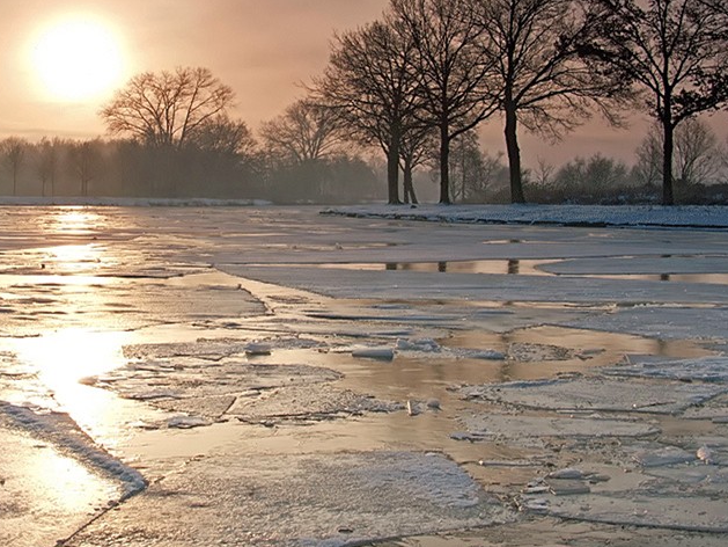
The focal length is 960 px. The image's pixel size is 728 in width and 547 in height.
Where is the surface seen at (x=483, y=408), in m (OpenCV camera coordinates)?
(0.58, 0.66, 4.84)

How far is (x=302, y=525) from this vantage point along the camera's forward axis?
3.14m

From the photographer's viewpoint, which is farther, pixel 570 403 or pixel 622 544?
pixel 570 403

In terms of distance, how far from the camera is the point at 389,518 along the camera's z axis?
324 centimetres

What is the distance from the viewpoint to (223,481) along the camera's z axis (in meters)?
3.54

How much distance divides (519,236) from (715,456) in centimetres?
2017

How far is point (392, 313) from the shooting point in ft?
28.3

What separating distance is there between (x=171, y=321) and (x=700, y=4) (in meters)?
32.6

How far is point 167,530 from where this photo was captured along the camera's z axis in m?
3.03

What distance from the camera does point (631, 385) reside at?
18.1ft

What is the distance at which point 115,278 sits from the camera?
11.4m

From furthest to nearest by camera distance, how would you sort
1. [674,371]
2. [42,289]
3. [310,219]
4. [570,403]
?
[310,219] > [42,289] > [674,371] > [570,403]

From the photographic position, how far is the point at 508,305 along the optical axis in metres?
9.35

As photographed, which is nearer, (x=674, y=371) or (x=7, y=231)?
(x=674, y=371)

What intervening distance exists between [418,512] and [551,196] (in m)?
42.3

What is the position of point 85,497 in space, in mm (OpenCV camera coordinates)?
(-971, 781, 3302)

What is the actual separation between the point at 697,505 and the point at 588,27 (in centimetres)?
3752

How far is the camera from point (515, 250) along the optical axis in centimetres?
1816

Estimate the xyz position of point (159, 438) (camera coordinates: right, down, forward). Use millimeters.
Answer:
(-889, 717, 4133)

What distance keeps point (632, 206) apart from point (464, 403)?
109 feet

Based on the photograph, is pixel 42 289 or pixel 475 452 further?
pixel 42 289

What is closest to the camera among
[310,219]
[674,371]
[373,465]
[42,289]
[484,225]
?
[373,465]

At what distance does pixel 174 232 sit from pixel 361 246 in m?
7.44
